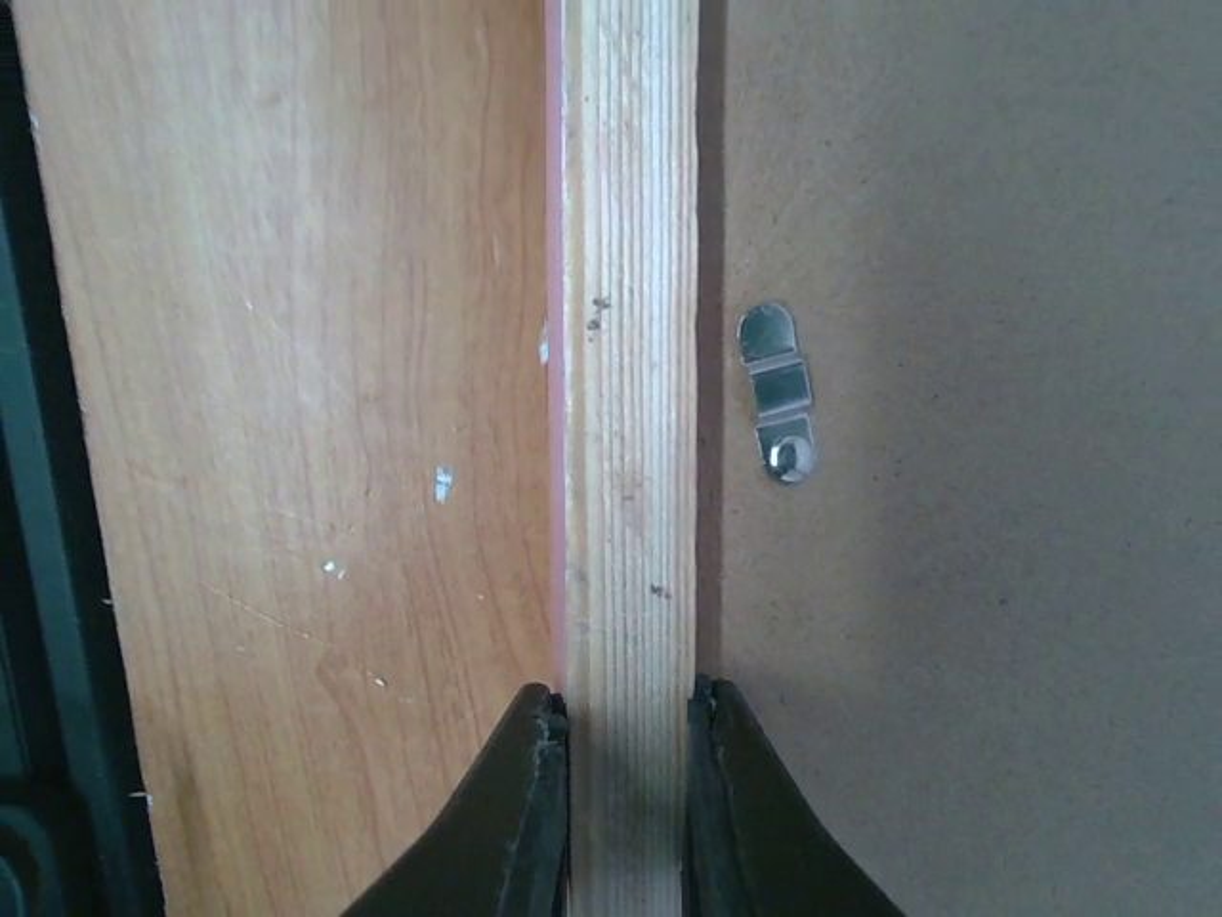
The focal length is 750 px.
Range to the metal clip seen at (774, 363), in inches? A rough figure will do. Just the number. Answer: 6
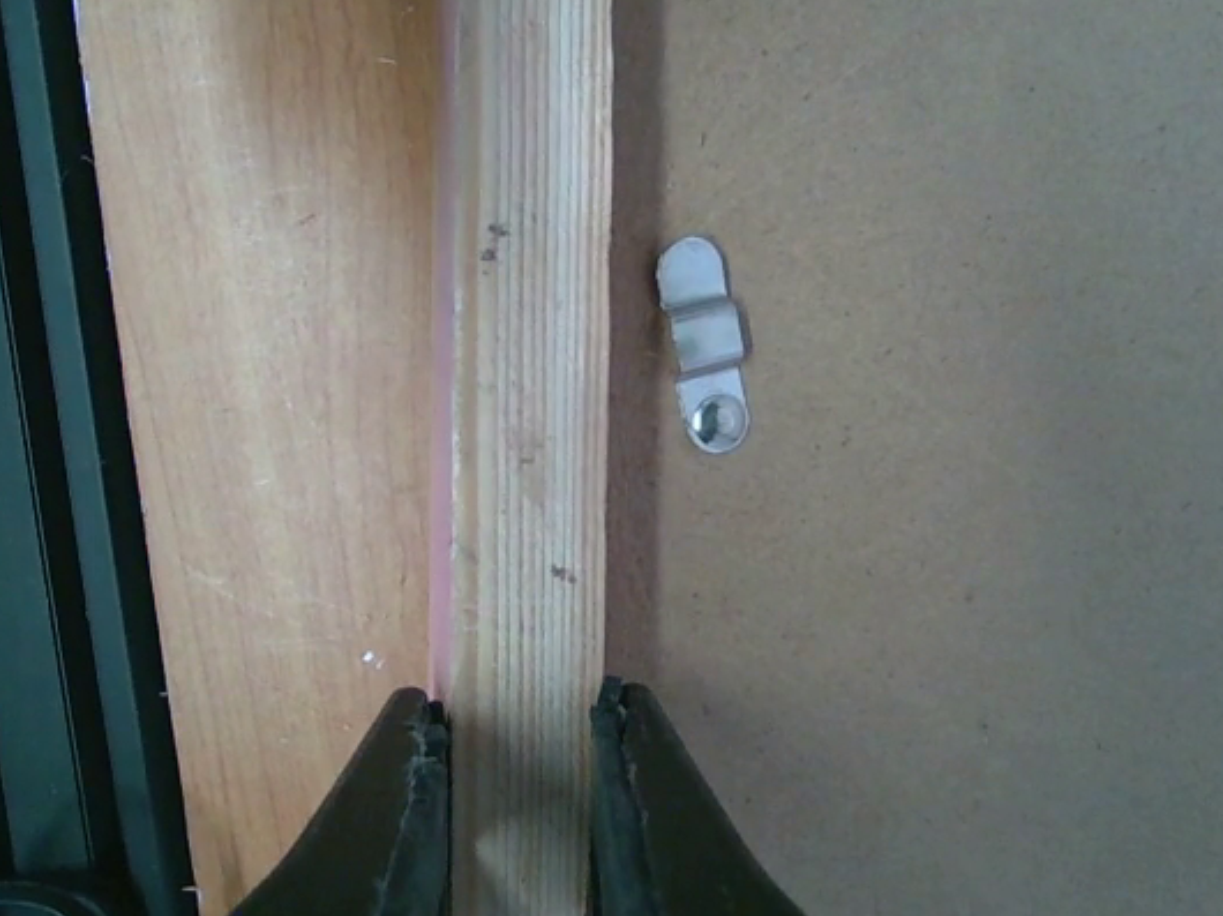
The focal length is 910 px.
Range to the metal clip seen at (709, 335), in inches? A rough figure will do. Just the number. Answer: 6
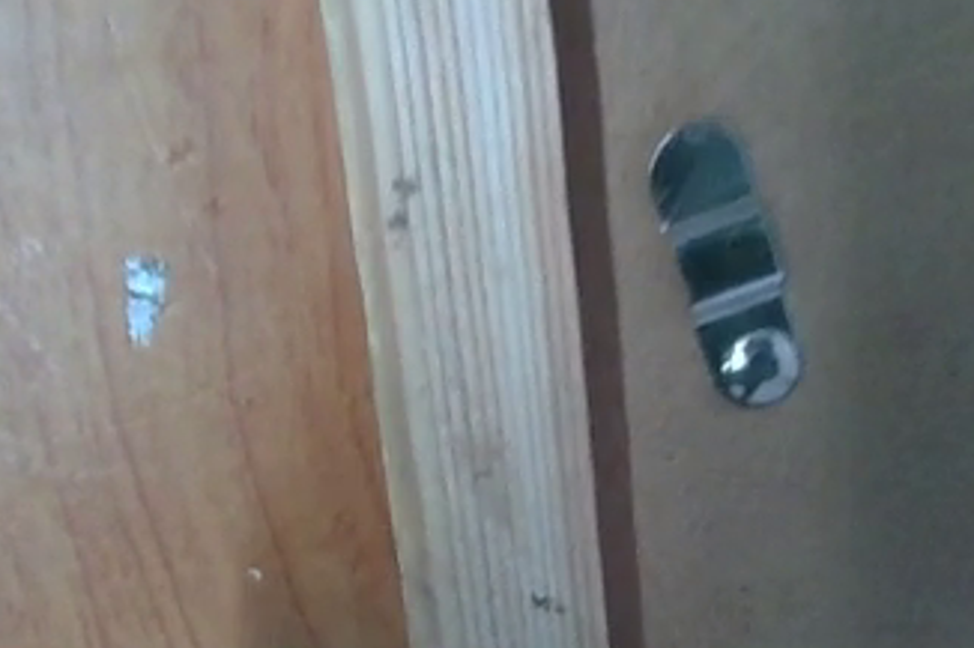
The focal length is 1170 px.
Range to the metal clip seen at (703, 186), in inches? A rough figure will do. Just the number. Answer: 4
